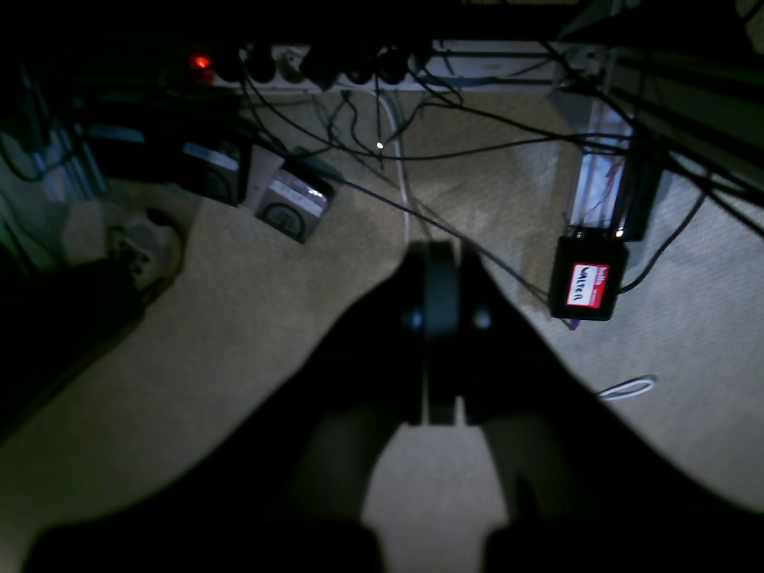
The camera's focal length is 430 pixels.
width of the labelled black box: 9.1 cm
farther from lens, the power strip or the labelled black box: The labelled black box
